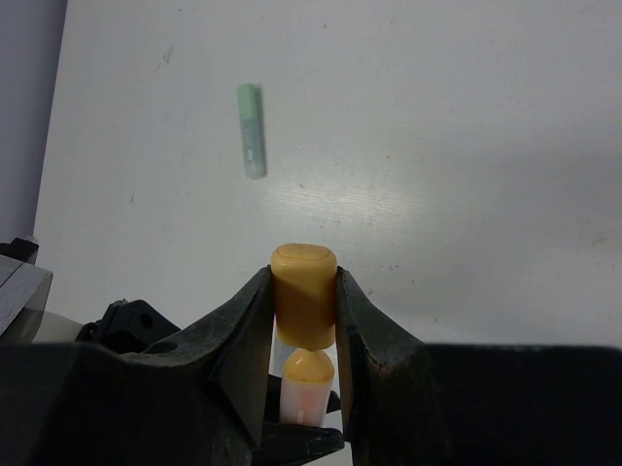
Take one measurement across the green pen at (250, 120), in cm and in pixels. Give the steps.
Actual size ≈ 12.0 cm
Edges: (247, 83), (255, 179)
Size in pixels = √((255 − 247)² + (179 − 83)²) = 96 px
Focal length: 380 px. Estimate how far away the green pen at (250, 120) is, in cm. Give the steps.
Distance from the camera = focal length × actual size / size in pixels = 380 × 12.0 / 96 = 47.5 cm
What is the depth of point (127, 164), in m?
0.572
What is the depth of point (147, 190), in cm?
55.4
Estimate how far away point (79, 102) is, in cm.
62.3
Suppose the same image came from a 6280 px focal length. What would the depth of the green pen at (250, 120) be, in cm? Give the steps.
Distance from the camera = focal length × actual size / size in pixels = 6280 × 12.0 / 96 = 785.0 cm
